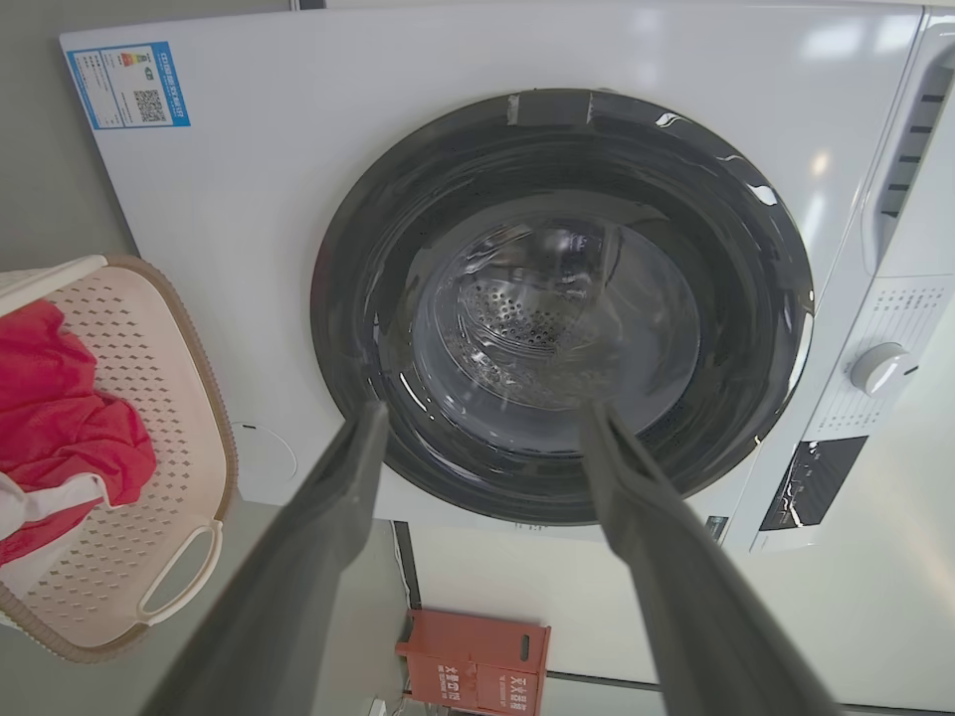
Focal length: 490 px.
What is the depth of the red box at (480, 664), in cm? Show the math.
True span ~ 55.5 cm
Edge pixels: (397, 653), (545, 673)
Apparent span = sqrt((545 - 397)**2 + (673 - 653)**2) = 149 px
Distance from the camera = focal length * true span / apparent span = 490 * 55.5 / 149 = 182.5 cm
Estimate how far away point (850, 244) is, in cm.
46.7
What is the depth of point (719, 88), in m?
0.39
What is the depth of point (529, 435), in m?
0.64
